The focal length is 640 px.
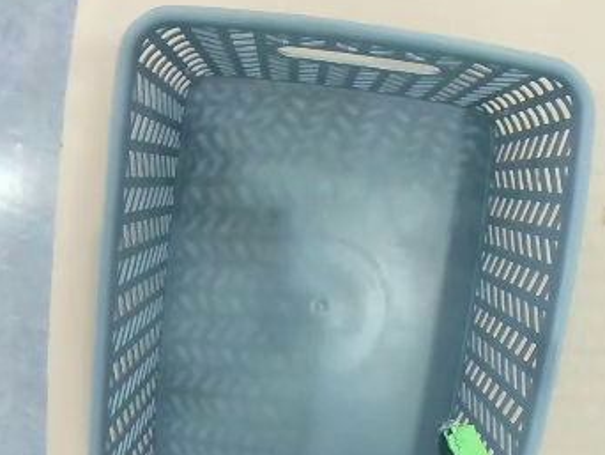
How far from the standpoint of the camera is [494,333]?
36.4 cm

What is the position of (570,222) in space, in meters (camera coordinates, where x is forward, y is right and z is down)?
(0.288, 0.128, -0.004)

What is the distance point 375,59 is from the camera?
0.34m

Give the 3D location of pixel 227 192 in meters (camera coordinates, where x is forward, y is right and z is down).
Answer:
(0.403, -0.047, -0.023)

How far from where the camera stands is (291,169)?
0.40 metres

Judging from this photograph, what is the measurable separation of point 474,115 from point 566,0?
0.365 feet

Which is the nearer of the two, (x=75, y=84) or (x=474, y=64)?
(x=474, y=64)

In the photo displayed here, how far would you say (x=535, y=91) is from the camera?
0.31 m

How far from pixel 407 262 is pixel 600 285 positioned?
0.469 ft

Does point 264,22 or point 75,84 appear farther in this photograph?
point 75,84

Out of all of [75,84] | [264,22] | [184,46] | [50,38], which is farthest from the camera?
[50,38]

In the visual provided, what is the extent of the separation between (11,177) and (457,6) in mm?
1127

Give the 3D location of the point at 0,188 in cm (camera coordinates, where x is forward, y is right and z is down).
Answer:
(126.7, -64.4, -9.0)

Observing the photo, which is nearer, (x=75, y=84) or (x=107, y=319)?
(x=107, y=319)

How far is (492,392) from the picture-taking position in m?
0.35

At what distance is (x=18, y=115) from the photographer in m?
1.25

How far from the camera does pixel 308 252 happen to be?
1.334 feet

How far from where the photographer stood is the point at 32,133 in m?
1.26

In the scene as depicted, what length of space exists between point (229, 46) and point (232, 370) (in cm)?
20.9

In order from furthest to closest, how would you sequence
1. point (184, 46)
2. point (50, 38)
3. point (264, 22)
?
point (50, 38), point (184, 46), point (264, 22)

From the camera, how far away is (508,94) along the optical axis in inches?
13.45

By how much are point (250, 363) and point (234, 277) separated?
59 millimetres

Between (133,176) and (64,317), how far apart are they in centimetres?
16.0
